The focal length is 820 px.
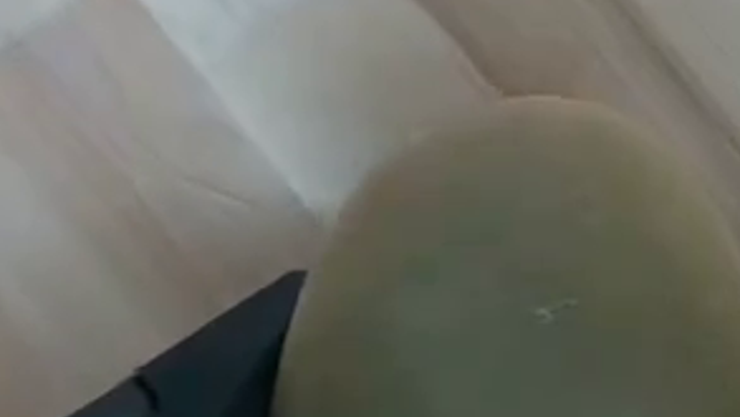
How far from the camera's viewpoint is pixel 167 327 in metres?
0.122

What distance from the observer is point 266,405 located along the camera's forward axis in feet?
0.266

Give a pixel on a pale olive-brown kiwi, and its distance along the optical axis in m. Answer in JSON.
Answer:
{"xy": [513, 329], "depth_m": 0.074}

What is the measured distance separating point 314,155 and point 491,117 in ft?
0.129

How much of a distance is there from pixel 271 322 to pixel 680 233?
0.142ft

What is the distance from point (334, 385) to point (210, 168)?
0.052 meters

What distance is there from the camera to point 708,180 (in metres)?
0.116

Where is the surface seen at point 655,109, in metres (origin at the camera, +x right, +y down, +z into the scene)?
(0.041, -0.014, 0.116)

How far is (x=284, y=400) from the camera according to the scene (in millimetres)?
81

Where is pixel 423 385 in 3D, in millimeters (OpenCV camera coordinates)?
(5, 15, 73)

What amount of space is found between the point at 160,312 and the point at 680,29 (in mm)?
85

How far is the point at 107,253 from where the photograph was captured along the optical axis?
0.399 ft

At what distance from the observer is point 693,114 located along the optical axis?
11.6 cm

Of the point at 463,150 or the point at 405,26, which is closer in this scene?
the point at 463,150

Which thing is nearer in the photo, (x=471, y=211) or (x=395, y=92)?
(x=471, y=211)

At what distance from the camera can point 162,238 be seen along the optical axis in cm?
12.1

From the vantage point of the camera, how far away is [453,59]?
0.117m
